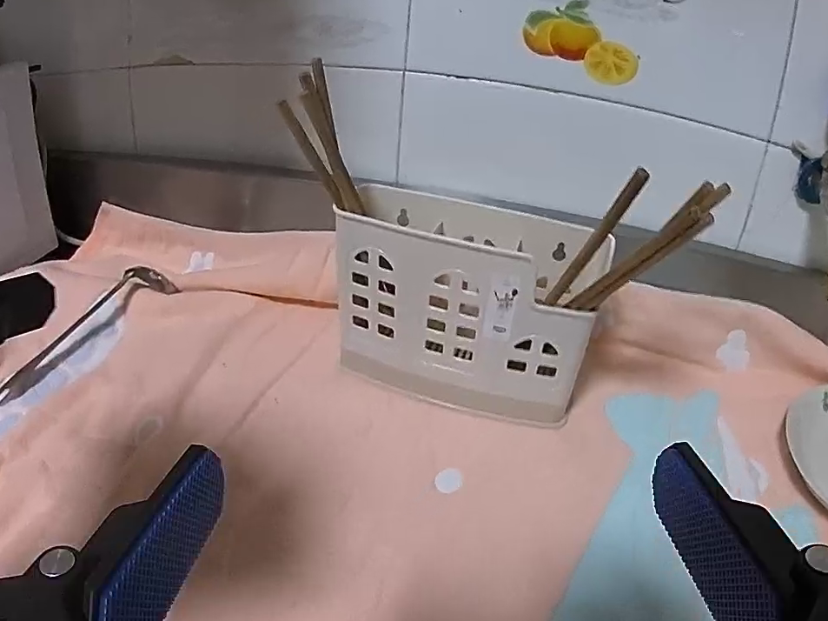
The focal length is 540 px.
After rotating the image a quarter turn to the right, would the metal spoon located at (x=139, y=275) sit below or above the wooden chopstick located at (x=632, y=188)? Return JSON. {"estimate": "above"}
To slide the wooden chopstick located at (x=632, y=188) away from the metal spoon located at (x=139, y=275), which way do I push it, right or left, from the camera's view? Return JSON. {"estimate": "right"}
With only the camera's flash as light, would the metal spoon located at (x=139, y=275) receive more flash light than the wooden chopstick located at (x=632, y=188)? Return JSON. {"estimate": "no"}
